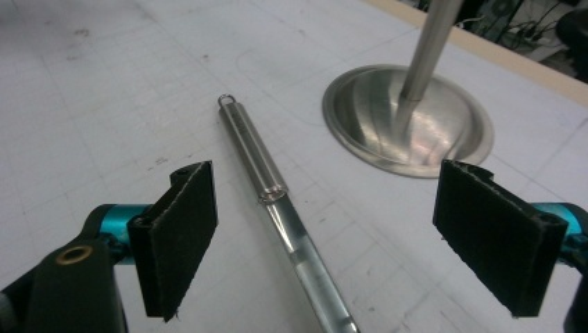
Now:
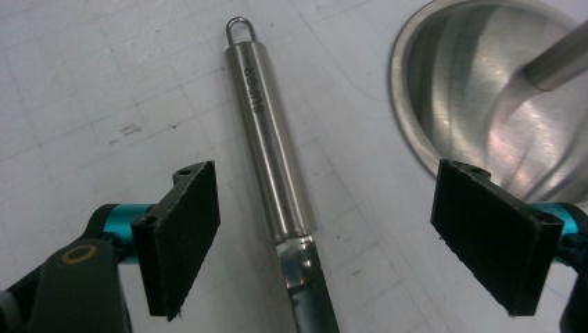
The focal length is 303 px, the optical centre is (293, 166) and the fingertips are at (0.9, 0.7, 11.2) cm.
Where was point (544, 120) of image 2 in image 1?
[432, 123]
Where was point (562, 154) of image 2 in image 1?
[453, 142]
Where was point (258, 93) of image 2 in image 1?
[241, 125]
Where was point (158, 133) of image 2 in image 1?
[179, 161]
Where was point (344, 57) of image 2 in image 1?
[293, 107]
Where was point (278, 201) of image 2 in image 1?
[260, 174]
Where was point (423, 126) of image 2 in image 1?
[358, 141]
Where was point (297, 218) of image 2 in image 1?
[273, 181]
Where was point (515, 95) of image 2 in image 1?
[407, 112]
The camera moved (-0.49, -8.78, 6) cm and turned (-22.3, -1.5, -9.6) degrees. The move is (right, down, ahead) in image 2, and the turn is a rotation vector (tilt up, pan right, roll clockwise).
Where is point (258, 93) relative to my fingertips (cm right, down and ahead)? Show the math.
Match in image 1: (241, 125)
Lens distortion: small
Corrected for the turn = (241, 125) rotated by (22.3, 1.5, 9.6) degrees = (262, -17)
Disparity in y = -17 - 93 = -110 px
Pixels from centre = -17 - 166 = -183 px
Depth = (focal length * move down - pixels from centre * move ahead) / disparity = (303 * (-8.78) - (-183) * 6) / (-110) = (-2660.34 - (-1098)) / (-110) = -1562.34 / (-110) = 14.2 cm
Right of the camera = (x - centre x) * depth / focal length = (258 - 293) * 14.2 / 303 = -1.6 cm
Down from the camera = (y - centre y) * depth / focal length = (93 - 166) * 14.2 / 303 = -3.4 cm
Offset = (right, down, depth) - fingertips = (-1.6, -3.4, 14.2) - (0.9, 0.7, 11.2) = (-2.5, -4.1, 3.0) cm
Between the fingers? no
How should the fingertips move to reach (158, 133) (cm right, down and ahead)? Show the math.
Match in image 1: (179, 161)
Lens distortion: small
Corrected for the turn = (179, 161) rotated by (22.3, 1.5, 9.6) degrees = (190, 16)
Disparity in y = 16 - 133 = -117 px
Pixels from centre = 16 - 166 = -150 px
Depth = (focal length * move down - pixels from centre * move ahead) / disparity = (303 * (-8.78) - (-150) * 6) / (-117) = (-2660.34 - (-900)) / (-117) = -1760.34 / (-117) = 15.0 cm
Right of the camera = (x - centre x) * depth / focal length = (158 - 293) * 15.0 / 303 = -6.7 cm
Down from the camera = (y - centre y) * depth / focal length = (133 - 166) * 15.0 / 303 = -1.6 cm
Offset = (right, down, depth) - fingertips = (-6.7, -1.6, 15.0) - (0.9, 0.7, 11.2) = (-7.6, -2.3, 3.8) cm
Between the fingers? no
